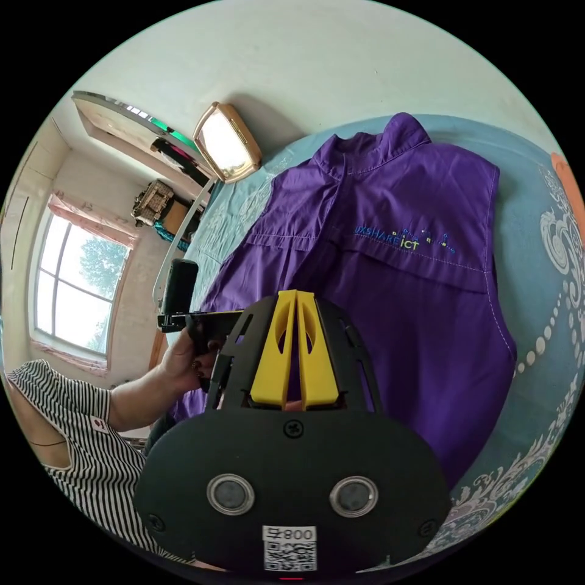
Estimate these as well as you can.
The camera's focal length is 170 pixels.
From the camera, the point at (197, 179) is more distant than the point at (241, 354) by 64.9 cm.
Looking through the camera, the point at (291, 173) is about 30.2 cm away.
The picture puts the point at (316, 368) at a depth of 7.0 cm.
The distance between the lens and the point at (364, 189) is 19.0 cm.
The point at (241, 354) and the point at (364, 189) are 23.8 cm apart.
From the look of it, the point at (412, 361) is 12.2 cm from the camera.
